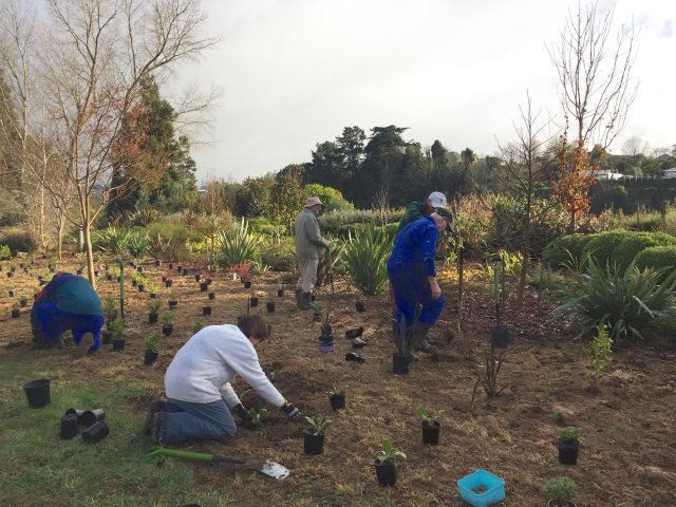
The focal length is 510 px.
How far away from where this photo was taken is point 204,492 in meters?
2.80

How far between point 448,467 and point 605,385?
6.82ft

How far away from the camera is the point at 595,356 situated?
191 inches

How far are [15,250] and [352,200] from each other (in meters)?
25.7

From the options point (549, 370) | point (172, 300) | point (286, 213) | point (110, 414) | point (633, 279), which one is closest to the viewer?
point (110, 414)

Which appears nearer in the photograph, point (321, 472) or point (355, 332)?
point (321, 472)

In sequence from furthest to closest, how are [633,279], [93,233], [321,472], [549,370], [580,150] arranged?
[93,233] > [580,150] > [633,279] > [549,370] > [321,472]

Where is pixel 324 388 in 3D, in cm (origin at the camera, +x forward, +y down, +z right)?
(429, 114, -11)

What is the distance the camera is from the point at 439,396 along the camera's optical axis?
4129 millimetres

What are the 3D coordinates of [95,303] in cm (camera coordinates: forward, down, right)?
(534, 53, -256)

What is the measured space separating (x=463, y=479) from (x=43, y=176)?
8161 mm

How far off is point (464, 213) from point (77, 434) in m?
12.3

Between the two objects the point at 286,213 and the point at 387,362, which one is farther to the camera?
the point at 286,213

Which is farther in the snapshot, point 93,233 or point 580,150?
point 93,233

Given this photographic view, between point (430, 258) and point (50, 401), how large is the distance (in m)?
3.47

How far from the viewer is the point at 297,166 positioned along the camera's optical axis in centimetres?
3434

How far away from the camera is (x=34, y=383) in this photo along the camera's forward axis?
4.04 m

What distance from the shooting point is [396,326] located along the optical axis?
16.5ft

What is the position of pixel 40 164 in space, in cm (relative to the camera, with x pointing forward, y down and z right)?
(927, -164, -545)

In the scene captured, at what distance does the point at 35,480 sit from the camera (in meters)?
2.97

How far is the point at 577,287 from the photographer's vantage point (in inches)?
276

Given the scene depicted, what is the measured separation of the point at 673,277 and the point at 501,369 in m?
2.74

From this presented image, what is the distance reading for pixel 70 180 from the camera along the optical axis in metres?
8.61
